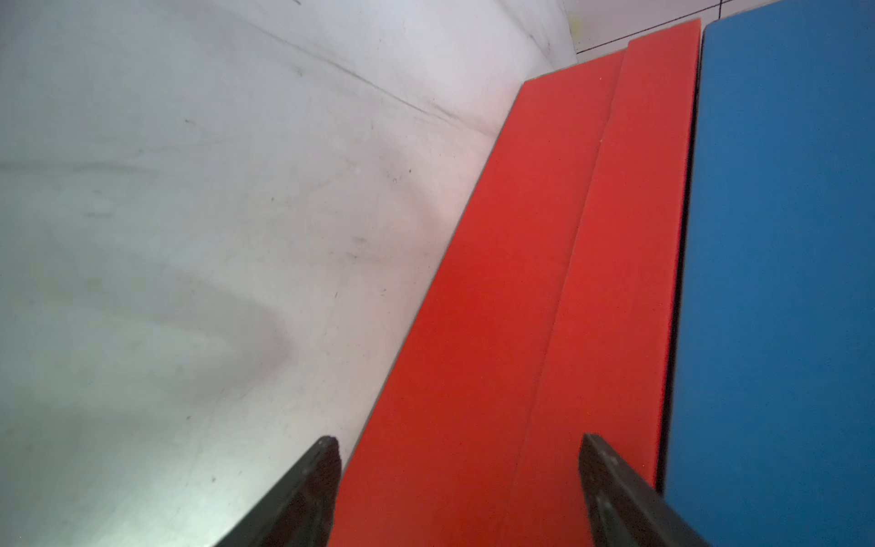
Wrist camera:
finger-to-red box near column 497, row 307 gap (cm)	7
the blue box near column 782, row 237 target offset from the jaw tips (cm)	12 right / 5 up / 4 forward
